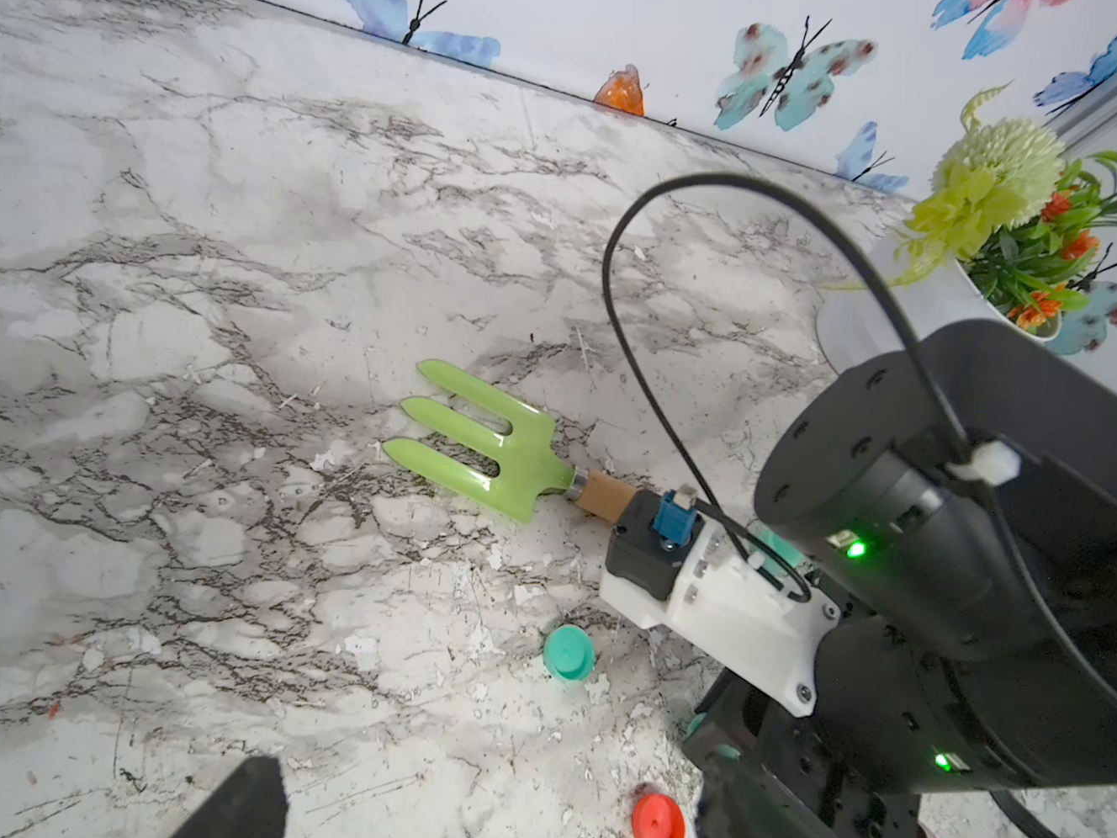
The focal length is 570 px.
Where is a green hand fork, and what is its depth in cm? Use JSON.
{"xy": [535, 474], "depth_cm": 32.3}
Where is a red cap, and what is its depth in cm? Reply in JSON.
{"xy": [658, 818], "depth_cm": 28.4}
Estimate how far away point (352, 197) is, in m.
0.353
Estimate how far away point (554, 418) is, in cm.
35.1
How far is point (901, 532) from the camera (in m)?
0.118
